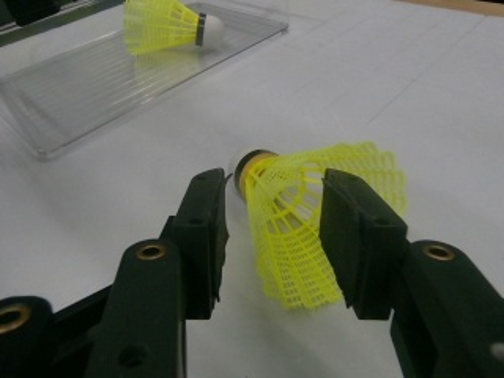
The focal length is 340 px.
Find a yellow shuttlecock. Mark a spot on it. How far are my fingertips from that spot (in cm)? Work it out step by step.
Where the fingertips would meet: at (273, 208), depth ≈ 11.2 cm
Yellow shuttlecock: at (164, 25), depth ≈ 28.1 cm
Ahead = object depth − fingertip depth = 28.1 − 11.2 = 16.9 cm
Right of the fingertips ≈ -7.6 cm
Down from the fingertips ≈ -14.1 cm
Distance = √(ahead² + right² + down²) = √(16.9² + (-7.6)² + (-14.1)²) = 23.3 cm
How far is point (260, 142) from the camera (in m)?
0.210
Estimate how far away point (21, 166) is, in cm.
21.4
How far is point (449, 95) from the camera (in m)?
0.229
